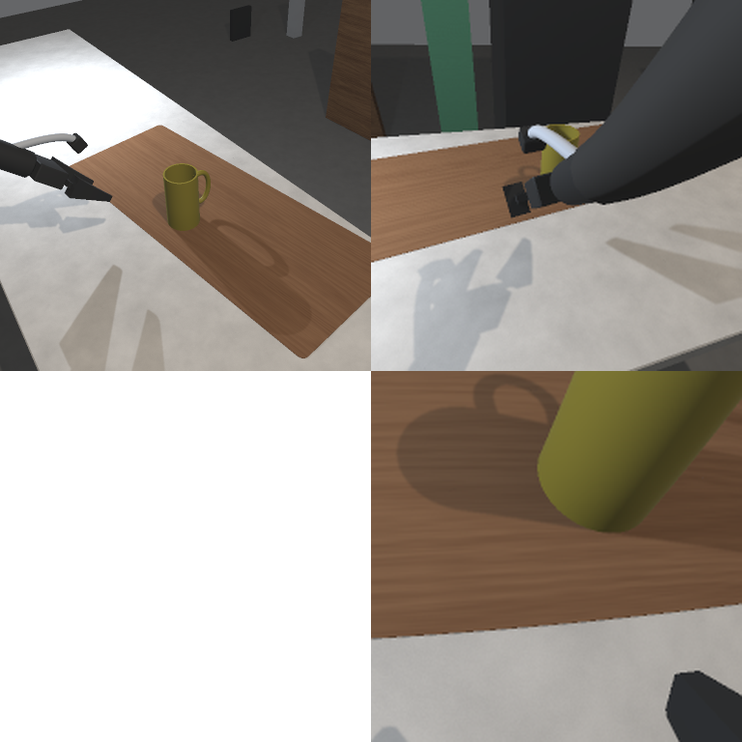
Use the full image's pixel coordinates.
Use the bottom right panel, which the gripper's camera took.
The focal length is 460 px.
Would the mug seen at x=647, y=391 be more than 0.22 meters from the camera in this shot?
No
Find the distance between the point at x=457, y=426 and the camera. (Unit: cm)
Roughly 23.3 centimeters
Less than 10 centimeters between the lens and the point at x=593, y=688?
No
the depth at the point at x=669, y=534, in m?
Roughly 0.244 meters
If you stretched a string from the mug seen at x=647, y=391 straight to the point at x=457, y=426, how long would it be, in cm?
Roughly 11.6 centimeters
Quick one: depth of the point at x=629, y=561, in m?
Roughly 0.226 meters
